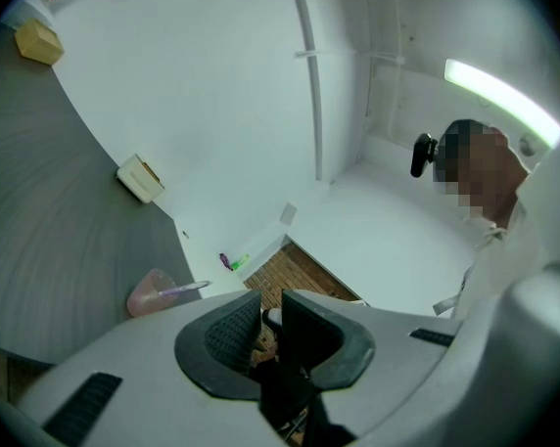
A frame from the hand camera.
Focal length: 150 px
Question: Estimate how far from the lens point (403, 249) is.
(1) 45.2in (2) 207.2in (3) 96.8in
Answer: (1) 45.2in

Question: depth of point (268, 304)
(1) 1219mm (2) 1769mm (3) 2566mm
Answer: (1) 1219mm

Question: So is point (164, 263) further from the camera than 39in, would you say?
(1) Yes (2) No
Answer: (2) No

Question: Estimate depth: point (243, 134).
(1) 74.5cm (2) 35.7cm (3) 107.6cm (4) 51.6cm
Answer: (1) 74.5cm

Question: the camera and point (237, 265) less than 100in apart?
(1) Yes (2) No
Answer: (1) Yes

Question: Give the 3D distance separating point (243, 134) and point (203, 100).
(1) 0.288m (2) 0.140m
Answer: (1) 0.288m

